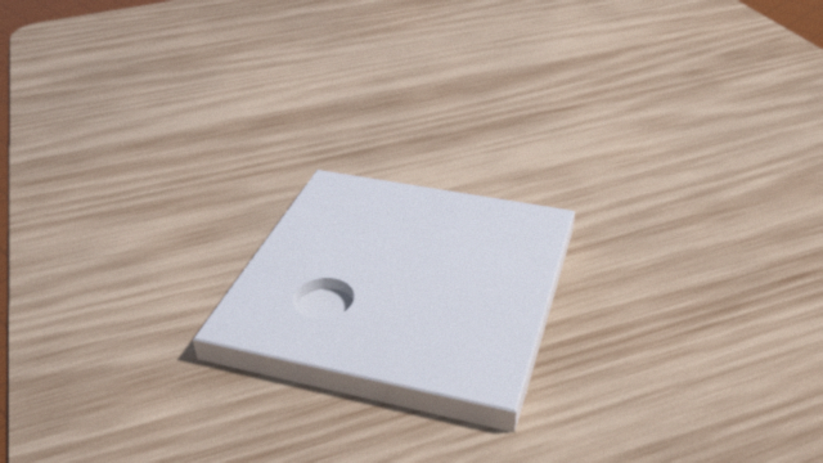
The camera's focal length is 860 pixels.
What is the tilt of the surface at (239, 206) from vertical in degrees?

90

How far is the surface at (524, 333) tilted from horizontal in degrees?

0

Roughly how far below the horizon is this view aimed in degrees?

38

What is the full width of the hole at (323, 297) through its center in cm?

1.8

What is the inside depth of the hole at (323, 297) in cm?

0.4

